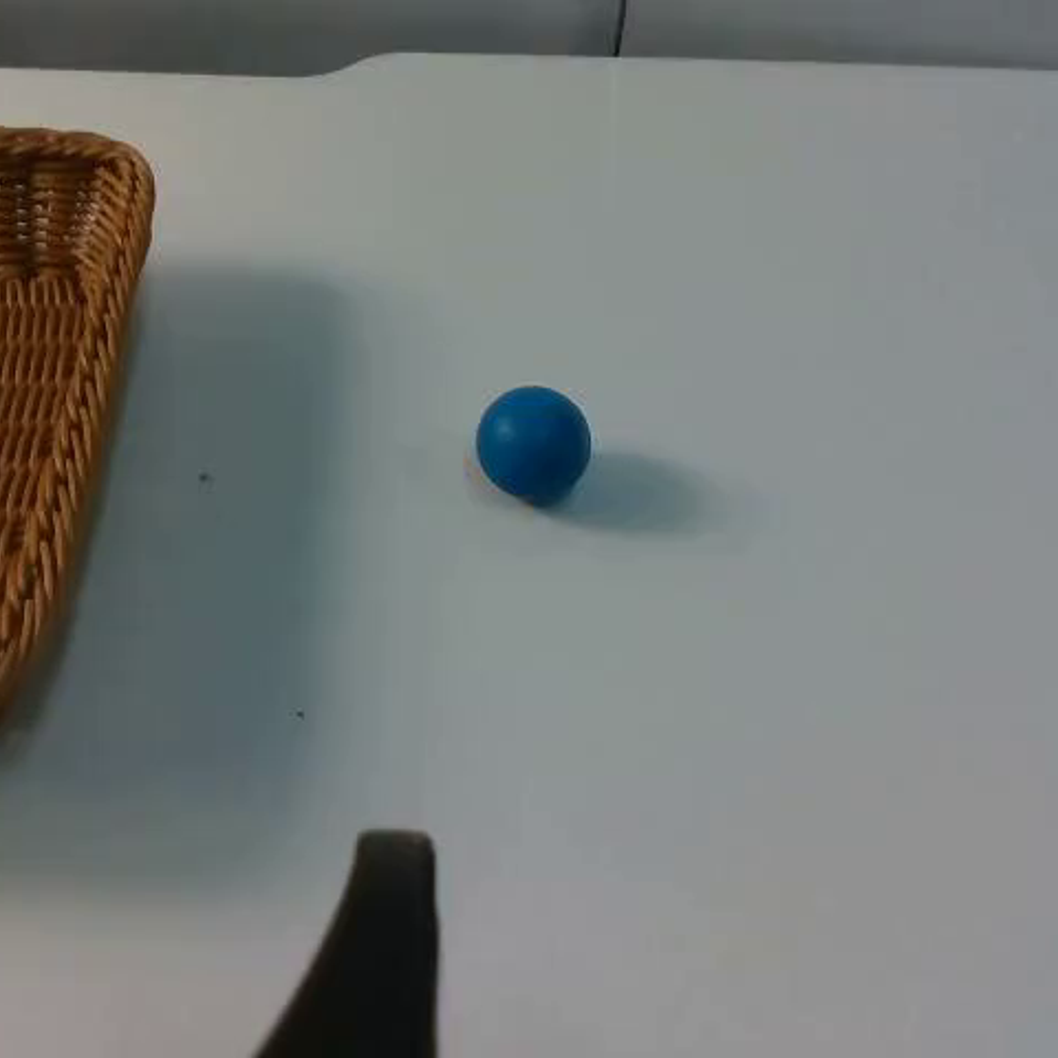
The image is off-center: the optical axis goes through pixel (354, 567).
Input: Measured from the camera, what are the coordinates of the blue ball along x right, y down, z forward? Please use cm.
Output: (6.8, -4.8, 50.0)
